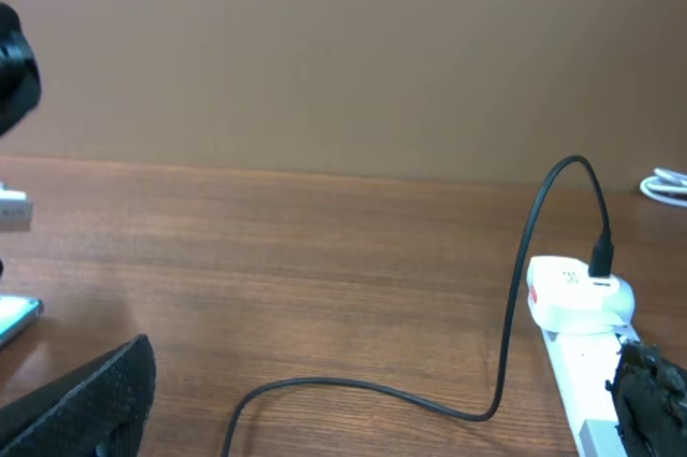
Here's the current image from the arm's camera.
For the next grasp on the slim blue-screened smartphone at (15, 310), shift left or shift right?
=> left
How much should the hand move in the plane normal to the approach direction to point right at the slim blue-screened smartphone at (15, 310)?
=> left: 28.2cm, then down: 16.0cm
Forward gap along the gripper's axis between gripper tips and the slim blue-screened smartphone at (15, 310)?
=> 21.4cm
